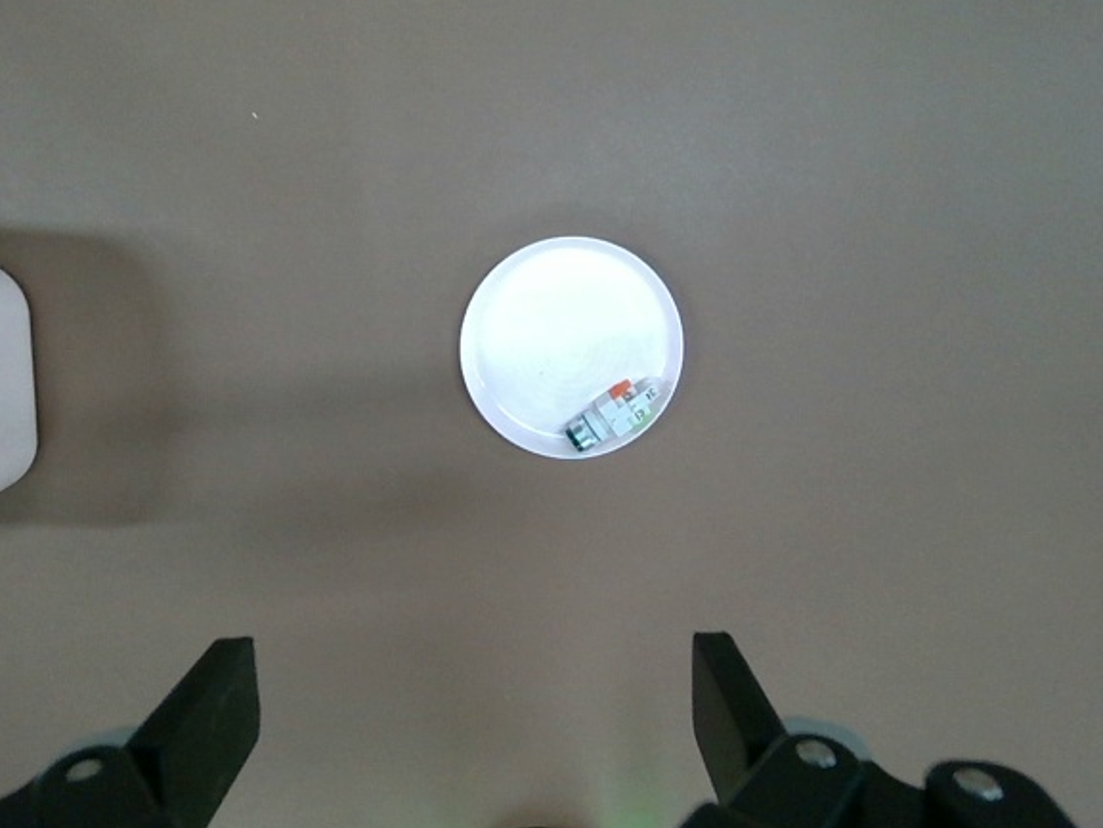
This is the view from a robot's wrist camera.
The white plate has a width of 185 millimeters.
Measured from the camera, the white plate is 619 millimeters away.
